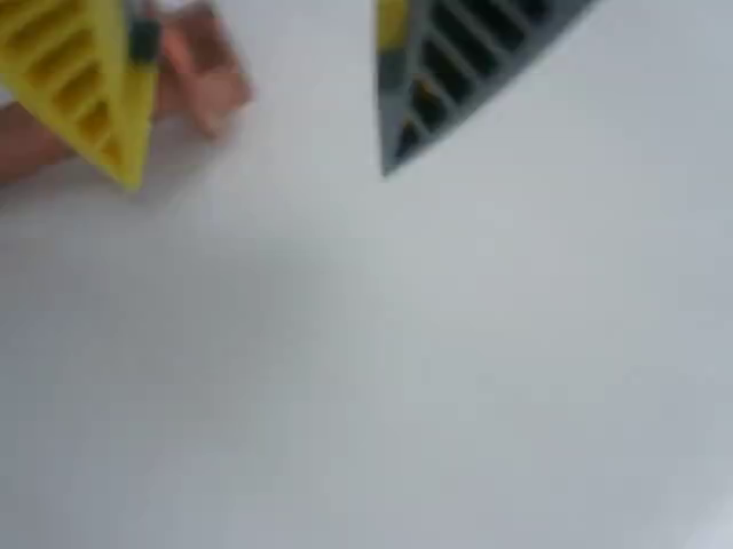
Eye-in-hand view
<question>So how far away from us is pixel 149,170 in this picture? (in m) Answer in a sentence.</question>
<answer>The range from the camera to pixel 149,170 is 0.14 meters.</answer>
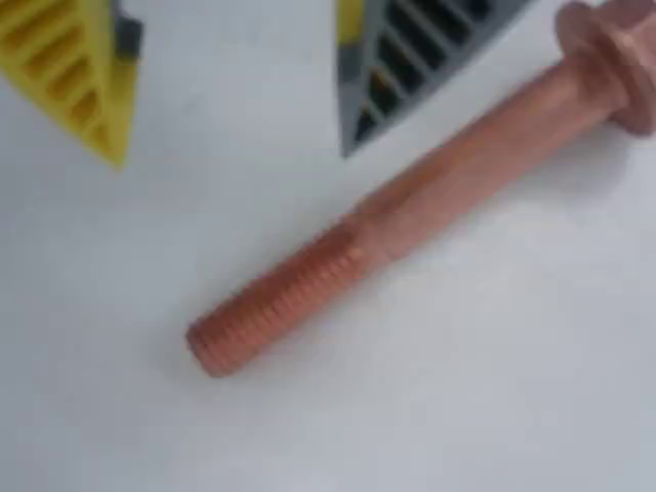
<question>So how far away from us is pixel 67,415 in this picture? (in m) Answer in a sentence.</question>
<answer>The range from the camera to pixel 67,415 is 0.16 meters.</answer>
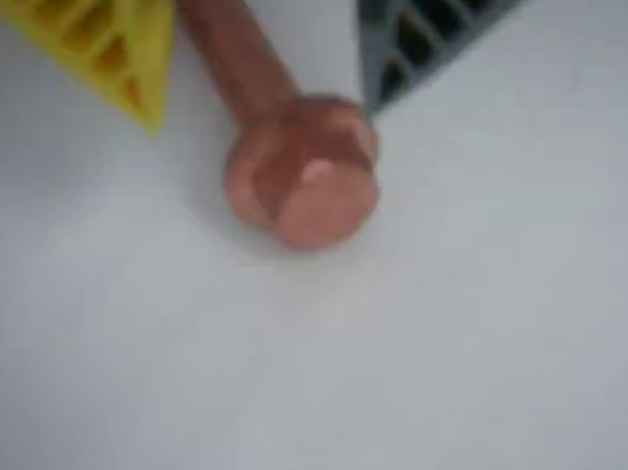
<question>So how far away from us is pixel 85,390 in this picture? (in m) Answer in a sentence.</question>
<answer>The range from the camera to pixel 85,390 is 0.19 meters.</answer>
